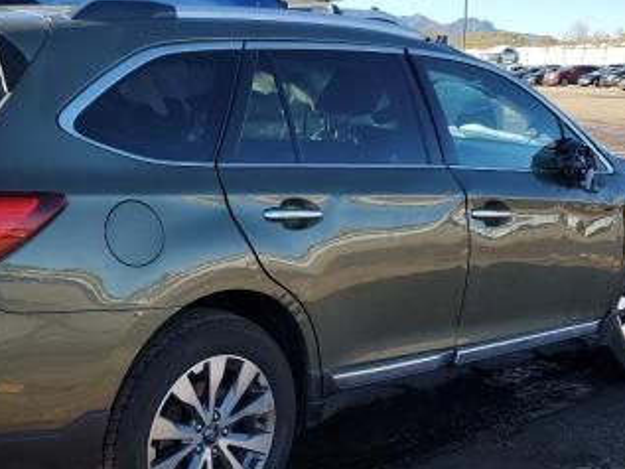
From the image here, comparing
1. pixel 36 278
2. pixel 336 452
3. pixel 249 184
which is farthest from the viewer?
pixel 336 452

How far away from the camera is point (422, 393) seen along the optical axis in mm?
5499

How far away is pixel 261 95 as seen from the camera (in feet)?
13.0

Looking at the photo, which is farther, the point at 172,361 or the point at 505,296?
the point at 505,296

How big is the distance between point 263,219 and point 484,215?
126cm

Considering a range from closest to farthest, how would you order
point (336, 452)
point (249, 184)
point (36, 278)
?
1. point (36, 278)
2. point (249, 184)
3. point (336, 452)

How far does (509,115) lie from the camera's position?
5141 millimetres

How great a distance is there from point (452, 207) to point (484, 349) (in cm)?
71

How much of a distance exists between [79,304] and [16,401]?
0.35 metres

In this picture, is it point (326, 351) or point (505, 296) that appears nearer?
point (326, 351)

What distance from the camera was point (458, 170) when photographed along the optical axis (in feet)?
15.1

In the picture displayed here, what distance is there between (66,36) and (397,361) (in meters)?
1.86

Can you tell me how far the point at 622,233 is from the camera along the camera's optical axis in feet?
18.2

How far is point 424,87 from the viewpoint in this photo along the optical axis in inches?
182

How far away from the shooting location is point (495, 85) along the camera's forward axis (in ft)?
16.7

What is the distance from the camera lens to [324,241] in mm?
3917

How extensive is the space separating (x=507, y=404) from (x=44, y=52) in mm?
3090

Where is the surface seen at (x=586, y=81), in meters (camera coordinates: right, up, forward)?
(18.69, 10.43, 75.41)

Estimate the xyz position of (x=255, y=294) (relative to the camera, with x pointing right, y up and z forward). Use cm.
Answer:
(-20, -21, 375)

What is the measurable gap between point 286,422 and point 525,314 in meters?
1.54

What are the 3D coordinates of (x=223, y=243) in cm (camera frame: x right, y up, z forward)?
(-30, -3, 356)

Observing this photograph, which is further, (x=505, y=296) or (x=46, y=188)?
(x=505, y=296)

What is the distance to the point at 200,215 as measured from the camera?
11.5ft
